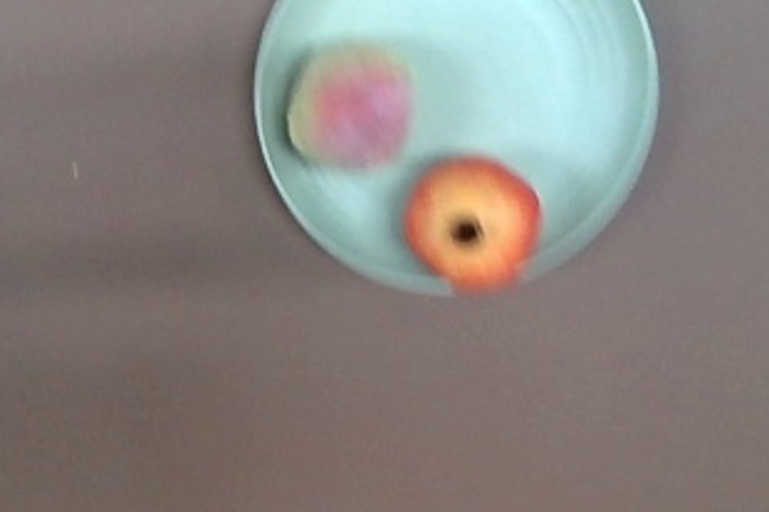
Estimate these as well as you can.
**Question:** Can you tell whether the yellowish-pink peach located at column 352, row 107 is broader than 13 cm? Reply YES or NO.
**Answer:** NO

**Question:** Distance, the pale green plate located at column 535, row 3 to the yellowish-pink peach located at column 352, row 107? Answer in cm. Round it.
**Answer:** around 12 cm

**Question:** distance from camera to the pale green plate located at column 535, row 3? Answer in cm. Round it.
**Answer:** around 54 cm

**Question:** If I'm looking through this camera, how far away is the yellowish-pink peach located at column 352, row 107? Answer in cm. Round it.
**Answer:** around 55 cm

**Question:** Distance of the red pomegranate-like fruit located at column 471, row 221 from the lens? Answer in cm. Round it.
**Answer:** around 55 cm

